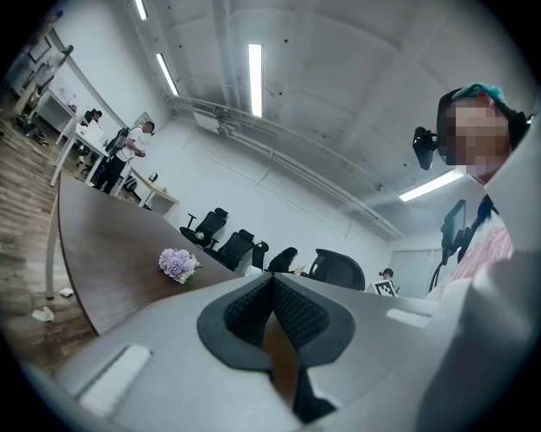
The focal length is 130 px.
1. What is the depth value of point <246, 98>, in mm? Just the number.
2361
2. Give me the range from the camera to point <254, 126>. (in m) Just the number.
2.732
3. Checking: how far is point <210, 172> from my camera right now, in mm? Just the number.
3077
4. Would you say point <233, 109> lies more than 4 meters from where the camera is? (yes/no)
No
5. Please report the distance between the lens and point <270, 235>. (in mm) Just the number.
2792
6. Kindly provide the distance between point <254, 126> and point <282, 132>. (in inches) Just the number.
27.9
